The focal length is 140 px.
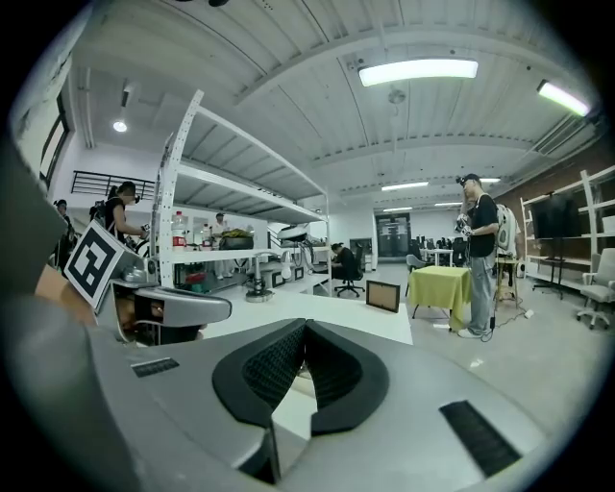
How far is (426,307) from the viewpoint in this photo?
178.8 cm

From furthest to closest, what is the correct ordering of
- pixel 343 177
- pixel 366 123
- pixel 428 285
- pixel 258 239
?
pixel 258 239, pixel 343 177, pixel 366 123, pixel 428 285

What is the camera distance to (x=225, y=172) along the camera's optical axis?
50.58 inches

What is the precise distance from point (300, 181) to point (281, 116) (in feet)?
3.602

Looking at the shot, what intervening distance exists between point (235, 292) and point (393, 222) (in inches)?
201.75

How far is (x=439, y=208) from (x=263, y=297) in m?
6.046

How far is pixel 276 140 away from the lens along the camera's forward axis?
216.4 centimetres

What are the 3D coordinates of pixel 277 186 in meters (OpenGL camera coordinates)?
(-0.401, 0.781, -1.812)

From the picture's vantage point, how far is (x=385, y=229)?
466.9 cm

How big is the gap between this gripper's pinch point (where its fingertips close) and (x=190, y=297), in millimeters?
120

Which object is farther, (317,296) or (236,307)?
(317,296)

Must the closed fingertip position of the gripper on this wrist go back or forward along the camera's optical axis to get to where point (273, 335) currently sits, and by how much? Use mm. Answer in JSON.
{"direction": "back", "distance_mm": 30}

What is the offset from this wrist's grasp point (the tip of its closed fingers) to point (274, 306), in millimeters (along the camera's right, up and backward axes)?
(-151, -232, -545)

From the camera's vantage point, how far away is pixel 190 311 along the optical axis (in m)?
0.120

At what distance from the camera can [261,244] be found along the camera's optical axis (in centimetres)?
451.9

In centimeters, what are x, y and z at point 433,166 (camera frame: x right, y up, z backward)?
(312.0, 196.7, -264.7)

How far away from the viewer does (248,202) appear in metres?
1.162

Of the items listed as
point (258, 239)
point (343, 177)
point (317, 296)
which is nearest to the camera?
point (317, 296)

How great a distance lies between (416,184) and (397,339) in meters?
3.999

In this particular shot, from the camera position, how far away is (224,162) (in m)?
1.135

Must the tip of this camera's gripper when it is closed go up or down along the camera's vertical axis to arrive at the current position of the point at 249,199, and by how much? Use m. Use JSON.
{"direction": "up", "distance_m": 0.426}

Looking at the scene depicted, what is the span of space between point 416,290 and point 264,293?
71.89 inches

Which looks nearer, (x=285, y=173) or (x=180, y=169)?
(x=180, y=169)

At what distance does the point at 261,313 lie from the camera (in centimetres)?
56.6

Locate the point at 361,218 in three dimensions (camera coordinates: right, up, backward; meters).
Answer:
(1.845, 0.939, -4.728)

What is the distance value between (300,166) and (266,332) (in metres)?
3.500

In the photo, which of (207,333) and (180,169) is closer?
(207,333)
